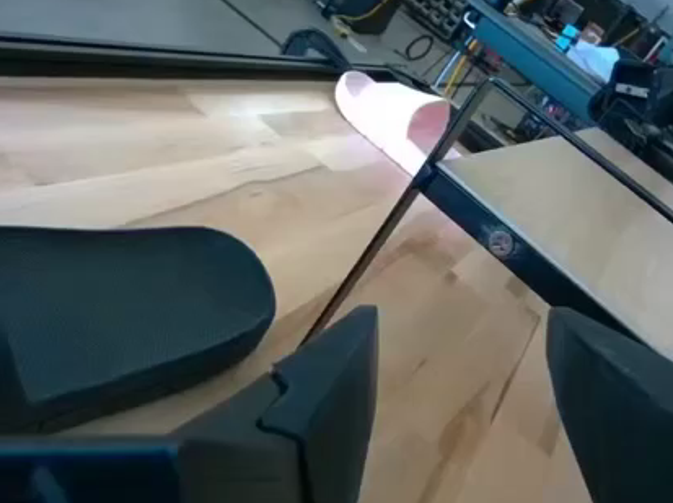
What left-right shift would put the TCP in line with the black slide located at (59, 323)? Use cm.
13.6 cm to the left
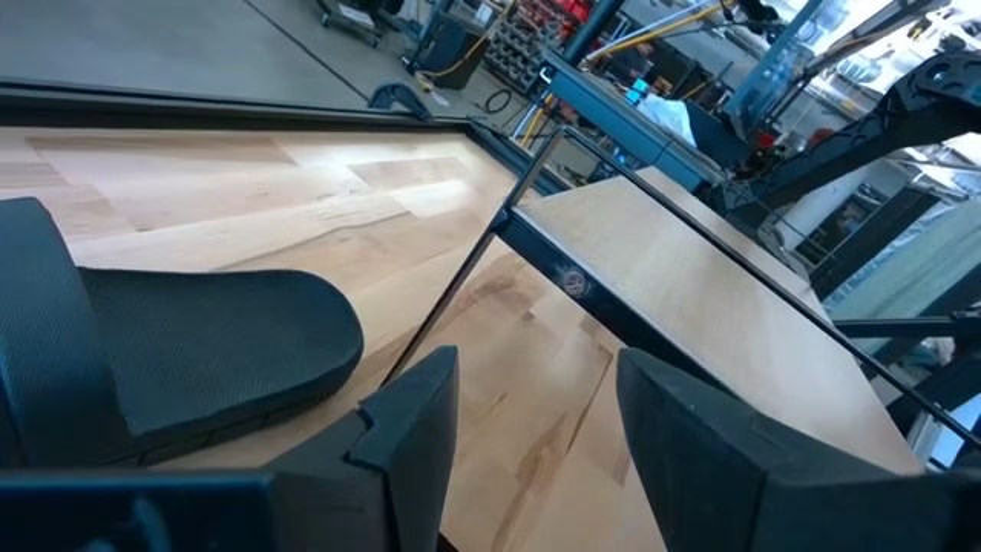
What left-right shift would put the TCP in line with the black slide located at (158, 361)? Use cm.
13.6 cm to the left
